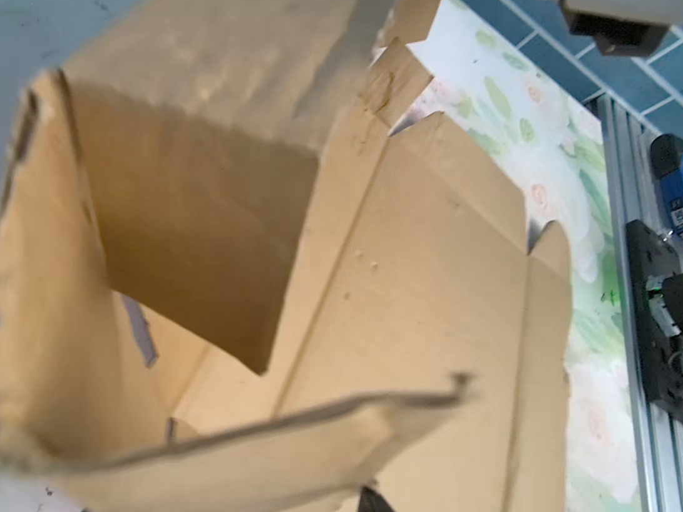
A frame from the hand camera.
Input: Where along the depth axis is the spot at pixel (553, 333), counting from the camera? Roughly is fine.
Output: 40 centimetres
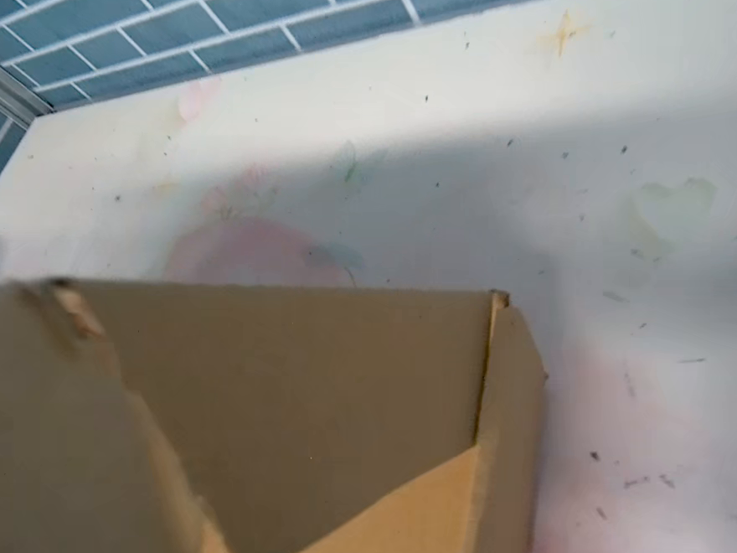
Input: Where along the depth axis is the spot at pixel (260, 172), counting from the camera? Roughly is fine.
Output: 43 centimetres
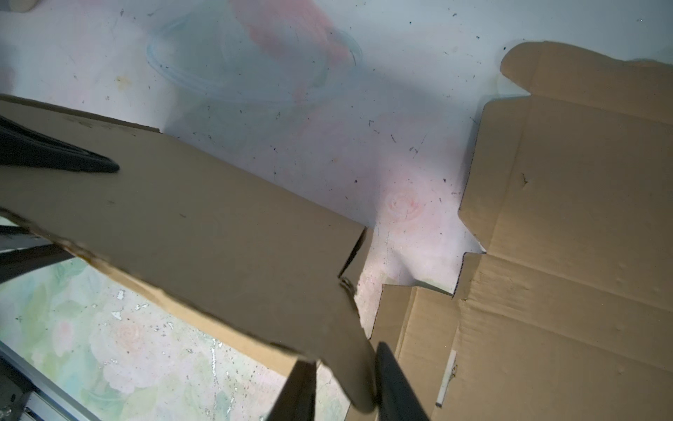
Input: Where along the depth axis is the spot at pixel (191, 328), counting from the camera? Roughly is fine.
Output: 29 centimetres
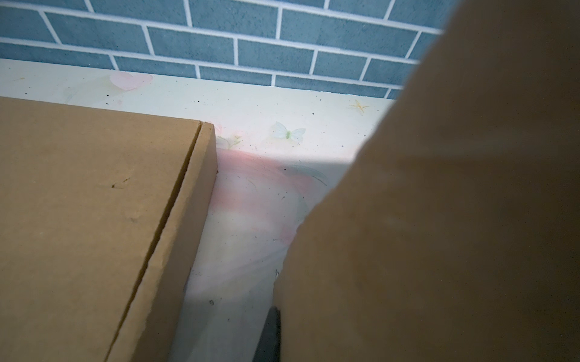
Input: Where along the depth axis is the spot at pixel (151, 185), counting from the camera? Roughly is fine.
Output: 12 centimetres
